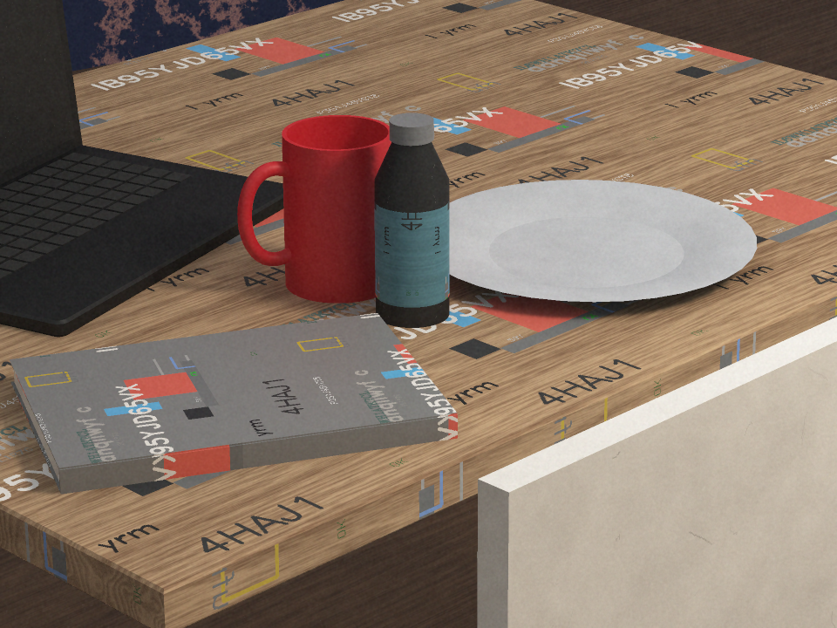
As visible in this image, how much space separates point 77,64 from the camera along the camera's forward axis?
4750mm

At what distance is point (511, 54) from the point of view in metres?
2.429

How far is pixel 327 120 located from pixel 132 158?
0.272 meters

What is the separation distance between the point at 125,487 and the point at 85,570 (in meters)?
0.083

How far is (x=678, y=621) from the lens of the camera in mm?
1398

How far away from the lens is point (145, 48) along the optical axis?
4.811 metres

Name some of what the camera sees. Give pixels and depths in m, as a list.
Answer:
- book [227,402]: 1.704 m
- plate [595,241]: 1.994 m

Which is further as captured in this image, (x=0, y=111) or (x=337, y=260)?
(x=0, y=111)

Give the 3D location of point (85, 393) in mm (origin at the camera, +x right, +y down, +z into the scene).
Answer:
(-209, 50, 1717)

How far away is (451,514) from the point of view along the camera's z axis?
317.8cm

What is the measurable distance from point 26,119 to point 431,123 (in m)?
0.424

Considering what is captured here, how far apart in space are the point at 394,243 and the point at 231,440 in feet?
0.790

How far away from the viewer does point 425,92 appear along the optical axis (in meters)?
2.331

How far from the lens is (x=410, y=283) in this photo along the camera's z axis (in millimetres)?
1843

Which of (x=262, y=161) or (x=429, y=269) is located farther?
(x=262, y=161)

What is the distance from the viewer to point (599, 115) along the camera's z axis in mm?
2271

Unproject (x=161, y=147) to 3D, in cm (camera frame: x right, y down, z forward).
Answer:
(-20.6, -13.3, 220.1)

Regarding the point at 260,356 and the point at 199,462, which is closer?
the point at 199,462
